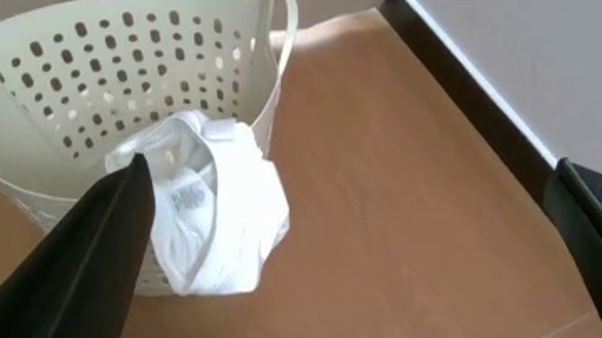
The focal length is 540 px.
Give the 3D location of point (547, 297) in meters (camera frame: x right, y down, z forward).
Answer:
(0.394, 0.203, 0.836)

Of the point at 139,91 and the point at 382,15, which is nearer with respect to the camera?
the point at 139,91

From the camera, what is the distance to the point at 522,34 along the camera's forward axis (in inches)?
35.21

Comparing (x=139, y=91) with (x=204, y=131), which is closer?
(x=204, y=131)

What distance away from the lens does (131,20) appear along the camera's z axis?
2.752 ft

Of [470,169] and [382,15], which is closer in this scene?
[470,169]

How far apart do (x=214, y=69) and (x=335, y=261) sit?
14.34 inches

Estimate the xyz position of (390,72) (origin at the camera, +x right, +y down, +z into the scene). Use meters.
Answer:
(0.192, -0.203, 1.158)

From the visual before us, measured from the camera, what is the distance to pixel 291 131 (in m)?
1.05

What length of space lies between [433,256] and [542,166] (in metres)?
0.25

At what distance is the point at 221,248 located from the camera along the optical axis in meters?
0.56

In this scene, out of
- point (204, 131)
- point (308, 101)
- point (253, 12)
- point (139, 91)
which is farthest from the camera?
point (308, 101)

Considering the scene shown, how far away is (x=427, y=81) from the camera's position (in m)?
1.14

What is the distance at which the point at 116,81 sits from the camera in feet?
2.91

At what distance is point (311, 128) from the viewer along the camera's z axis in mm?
1061

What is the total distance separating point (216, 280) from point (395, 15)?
0.86 metres

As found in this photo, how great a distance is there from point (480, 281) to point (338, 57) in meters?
0.58

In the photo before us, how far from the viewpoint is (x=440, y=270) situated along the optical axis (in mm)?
867

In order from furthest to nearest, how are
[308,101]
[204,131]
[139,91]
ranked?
[308,101] > [139,91] > [204,131]

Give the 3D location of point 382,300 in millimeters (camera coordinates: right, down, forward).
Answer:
(129, 206, 834)

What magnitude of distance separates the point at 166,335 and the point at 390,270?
36.4cm

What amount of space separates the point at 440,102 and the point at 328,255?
1.394 ft

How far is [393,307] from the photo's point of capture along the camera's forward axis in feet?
2.71
